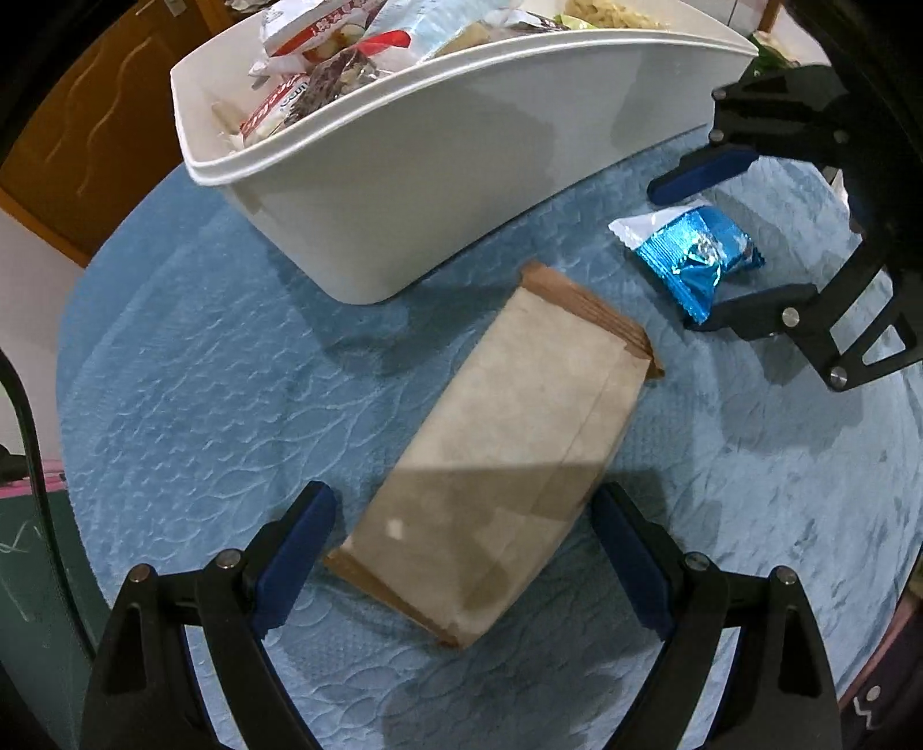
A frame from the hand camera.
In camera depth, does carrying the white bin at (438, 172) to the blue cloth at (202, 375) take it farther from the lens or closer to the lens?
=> farther
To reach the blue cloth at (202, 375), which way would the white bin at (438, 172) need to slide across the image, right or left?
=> left
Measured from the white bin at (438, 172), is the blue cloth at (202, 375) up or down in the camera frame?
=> down
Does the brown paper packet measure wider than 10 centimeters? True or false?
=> False.
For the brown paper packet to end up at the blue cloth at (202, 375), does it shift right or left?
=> left
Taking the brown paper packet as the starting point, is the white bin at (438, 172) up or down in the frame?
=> up
